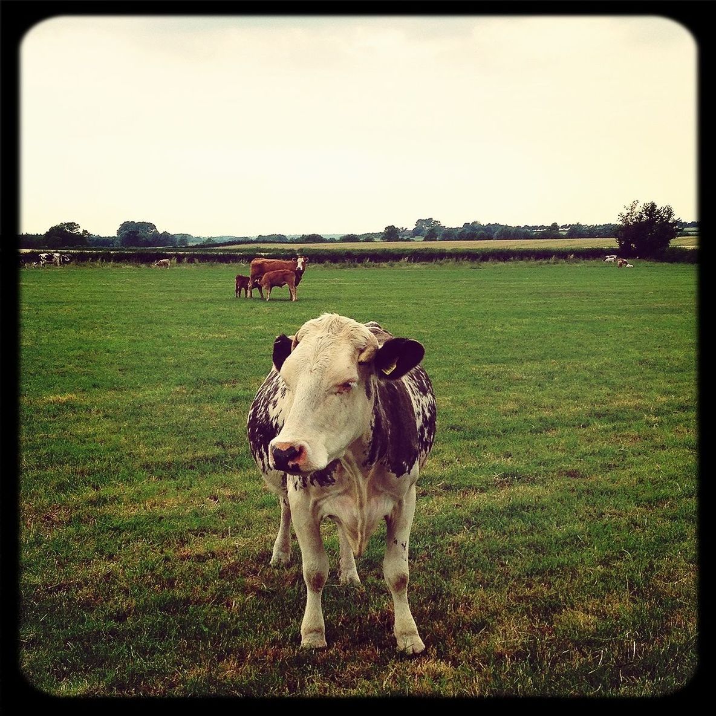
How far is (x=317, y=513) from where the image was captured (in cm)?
402

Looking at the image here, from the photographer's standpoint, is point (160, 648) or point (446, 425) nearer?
point (160, 648)

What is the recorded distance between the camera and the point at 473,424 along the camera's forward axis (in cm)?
873

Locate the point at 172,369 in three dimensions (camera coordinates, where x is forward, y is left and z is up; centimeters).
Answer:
(1255, 360, -22)

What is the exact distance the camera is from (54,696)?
3.40 meters

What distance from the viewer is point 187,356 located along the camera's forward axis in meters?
13.7

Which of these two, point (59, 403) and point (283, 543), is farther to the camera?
point (59, 403)

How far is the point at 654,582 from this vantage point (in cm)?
457

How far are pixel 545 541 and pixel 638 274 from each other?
32425 mm

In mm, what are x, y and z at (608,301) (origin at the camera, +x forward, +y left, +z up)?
(23969, -9265, 2090)

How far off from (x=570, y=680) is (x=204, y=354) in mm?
11324

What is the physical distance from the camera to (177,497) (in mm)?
6191

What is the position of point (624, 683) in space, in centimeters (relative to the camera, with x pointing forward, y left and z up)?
(349, -143, -175)

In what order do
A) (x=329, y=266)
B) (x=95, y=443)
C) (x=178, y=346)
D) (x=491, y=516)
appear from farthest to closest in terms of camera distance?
(x=329, y=266), (x=178, y=346), (x=95, y=443), (x=491, y=516)

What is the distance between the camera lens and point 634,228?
3359 cm

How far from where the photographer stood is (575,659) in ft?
12.1

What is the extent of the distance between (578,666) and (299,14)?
3.86 m

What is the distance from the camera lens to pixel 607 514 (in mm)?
5812

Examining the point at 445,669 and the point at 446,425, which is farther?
the point at 446,425

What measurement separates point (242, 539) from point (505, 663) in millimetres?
2481

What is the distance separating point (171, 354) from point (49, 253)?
3243 cm

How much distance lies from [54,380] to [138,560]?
736 centimetres

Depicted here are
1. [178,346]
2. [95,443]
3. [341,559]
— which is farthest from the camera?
[178,346]
